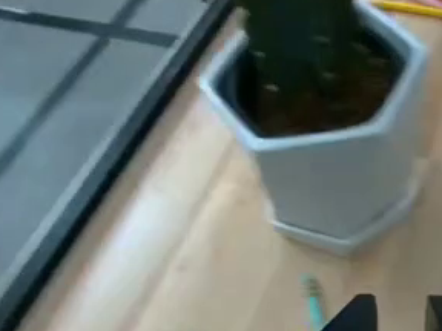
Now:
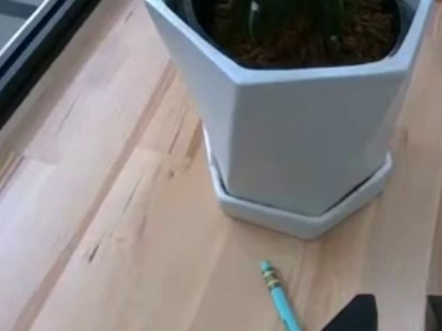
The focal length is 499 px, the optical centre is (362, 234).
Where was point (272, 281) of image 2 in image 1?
[309, 291]
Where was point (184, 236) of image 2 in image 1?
[248, 253]
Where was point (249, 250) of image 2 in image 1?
[296, 265]
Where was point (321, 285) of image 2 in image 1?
[350, 296]
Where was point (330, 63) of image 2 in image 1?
[335, 124]
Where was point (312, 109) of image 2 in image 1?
[316, 163]
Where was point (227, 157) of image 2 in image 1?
[268, 195]
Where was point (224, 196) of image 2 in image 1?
[276, 223]
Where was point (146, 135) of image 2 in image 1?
[227, 170]
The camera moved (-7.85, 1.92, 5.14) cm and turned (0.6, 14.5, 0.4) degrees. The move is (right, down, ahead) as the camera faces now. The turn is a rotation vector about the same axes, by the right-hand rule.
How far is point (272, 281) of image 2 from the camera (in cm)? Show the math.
Match in image 1: (309, 291)
Lens distortion: small
With the camera's turn undone = (309, 291) rotated by (-0.6, -14.5, -0.4) degrees = (175, 301)
Parallax in x = 175 − 272 = -97 px
Pixels from centre = 175 − 362 = -187 px
Depth = (focal length × move right − pixels from centre × move ahead) ÷ parallax = (499 × (-7.85) − (-187) × 5.14) ÷ (-97) = (-3917.15 − (-961.18)) ÷ (-97) = -2955.97 ÷ (-97) = 30.5 cm
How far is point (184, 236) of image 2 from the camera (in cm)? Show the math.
Match in image 1: (248, 253)
Lens distortion: small
With the camera's turn undone = (248, 253) rotated by (-0.6, -14.5, -0.4) degrees = (104, 262)
Parallax in x = 104 − 184 = -80 px
Pixels from centre = 104 − 362 = -258 px
Depth = (focal length × move right − pixels from centre × move ahead) ÷ parallax = (499 × (-7.85) − (-258) × 5.14) ÷ (-80) = (-3917.15 − (-1326.12)) ÷ (-80) = -2591.03 ÷ (-80) = 32.4 cm
